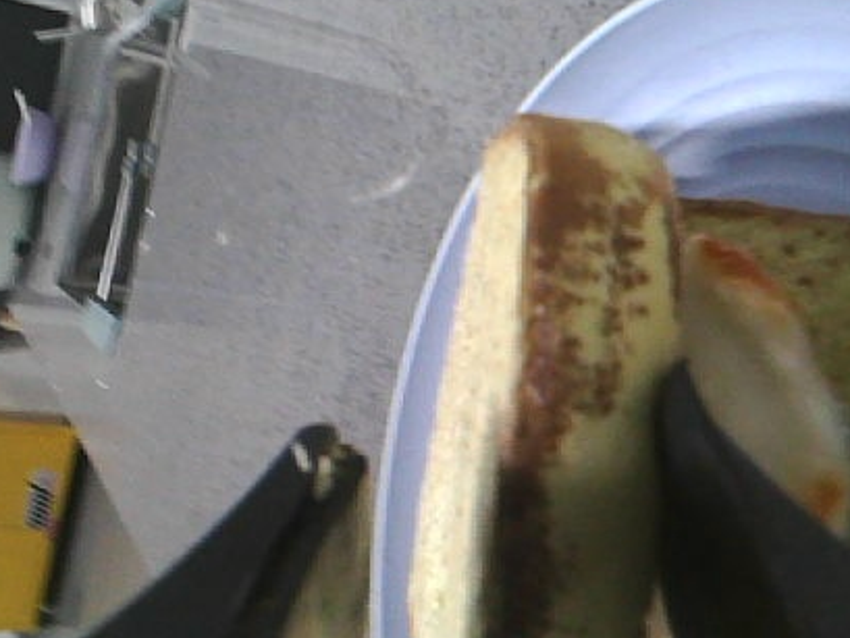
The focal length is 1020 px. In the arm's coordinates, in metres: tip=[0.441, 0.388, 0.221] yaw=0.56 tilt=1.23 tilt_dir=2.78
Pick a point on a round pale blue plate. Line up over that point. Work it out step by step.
Round pale blue plate: at (805, 84)
Spot straight below the gripper: (508, 495)
Gap right in the picture ≈ -0.013 m (measured in the arm's xy plane; from this camera angle, the point appears right of the landing spot)
Gap up in the picture ≈ 0.090 m
Picture right, in the arm's axes = (cos(yaw), sin(yaw)) = (cos(0.56), sin(0.56)) = (0.847, 0.531)
Picture up, in the arm's axes = (-sin(yaw), cos(yaw)) = (-0.531, 0.847)
Move = gap right * picture right + gap up * picture up = -0.013 * (0.847, 0.531) + 0.090 * (-0.531, 0.847) = (-0.059, 0.069) m
New position = tip + move = (0.441, 0.388) + (-0.059, 0.069) = (0.382, 0.457) m
Length of the move = sqrt((-0.059)^2 + 0.069^2) = 0.091 m
Lined up before the move (within 0.02 m)? 0.091 >= 0.02, so no
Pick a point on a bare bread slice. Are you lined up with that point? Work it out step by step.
Bare bread slice: at (533, 576)
Spot straight below the gripper: (508, 495)
Gap right in the picture ≈ 0.009 m
Gap up in the picture ≈ -0.010 m
Picture right, in the arm's axes = (cos(yaw), sin(yaw)) = (cos(0.56), sin(0.56)) = (0.847, 0.531)
Picture up, in the arm's axes = (-sin(yaw), cos(yaw)) = (-0.531, 0.847)
Move = gap right * picture right + gap up * picture up = 0.009 * (0.847, 0.531) + (-0.010) * (-0.531, 0.847) = (0.013, -0.004) m
New position = tip + move = (0.441, 0.388) + (0.013, -0.004) = (0.454, 0.384) m
Length of the move = sqrt(0.013^2 + (-0.004)^2) = 0.014 m
Lined up (within 0.02 m)? 0.014 < 0.02, so yes
